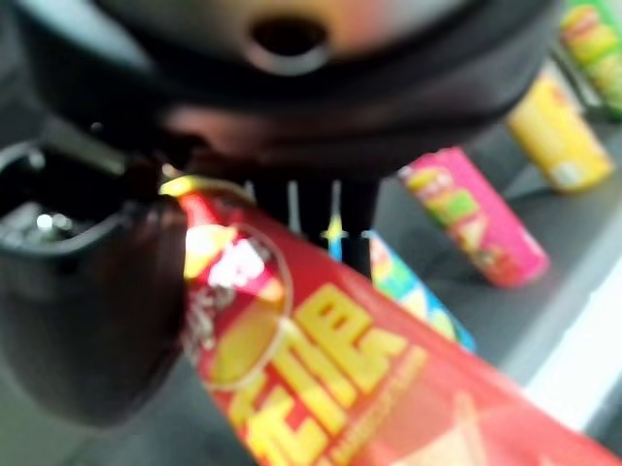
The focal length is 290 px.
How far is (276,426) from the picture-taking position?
2.29 inches

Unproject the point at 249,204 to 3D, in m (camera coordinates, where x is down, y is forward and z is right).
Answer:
(-0.012, 0.088, -0.018)

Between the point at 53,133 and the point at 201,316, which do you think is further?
the point at 201,316

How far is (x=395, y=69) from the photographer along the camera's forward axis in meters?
0.046

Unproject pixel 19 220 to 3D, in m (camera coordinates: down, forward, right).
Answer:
(-0.004, 0.051, -0.051)

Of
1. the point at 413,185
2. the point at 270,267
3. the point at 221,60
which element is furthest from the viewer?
the point at 413,185

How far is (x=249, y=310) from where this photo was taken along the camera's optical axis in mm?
68

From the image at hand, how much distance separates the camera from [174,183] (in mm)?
92

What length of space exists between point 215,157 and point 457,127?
49 mm

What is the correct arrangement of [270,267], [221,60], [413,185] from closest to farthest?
[221,60]
[270,267]
[413,185]

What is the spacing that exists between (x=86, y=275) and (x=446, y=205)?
28.4 centimetres

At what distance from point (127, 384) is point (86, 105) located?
61 millimetres

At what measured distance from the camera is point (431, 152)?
6.2cm

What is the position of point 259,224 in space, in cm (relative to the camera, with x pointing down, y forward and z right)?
(-0.5, 7.9, -1.4)

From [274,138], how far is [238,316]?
1.60 inches

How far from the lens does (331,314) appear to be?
0.203 ft

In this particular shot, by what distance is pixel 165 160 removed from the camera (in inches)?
2.41

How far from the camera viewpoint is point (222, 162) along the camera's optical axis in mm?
68

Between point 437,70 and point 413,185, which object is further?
point 413,185

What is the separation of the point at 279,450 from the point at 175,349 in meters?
0.040

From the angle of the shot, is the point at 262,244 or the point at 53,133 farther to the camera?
the point at 262,244

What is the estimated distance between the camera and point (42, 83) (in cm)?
4.9

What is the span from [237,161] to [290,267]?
27 mm
